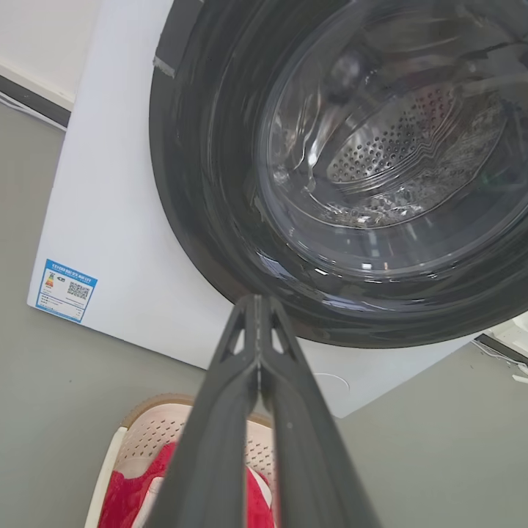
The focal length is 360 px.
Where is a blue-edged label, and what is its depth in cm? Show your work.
Pixel: (67, 287)
Opposite edges: (41, 282), (88, 301)
Size in pixels = √((88 − 41)² + (301 − 282)²) = 51 px
Actual size ≈ 6.4 cm
Distance = focal length × actual size ÷ size in pixels = 360 × 6.4 ÷ 51 = 45.2 cm
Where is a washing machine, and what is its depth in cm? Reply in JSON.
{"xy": [380, 160], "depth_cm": 38.8}
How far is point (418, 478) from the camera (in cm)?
69.4
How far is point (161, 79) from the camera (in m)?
0.282
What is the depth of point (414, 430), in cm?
78.1
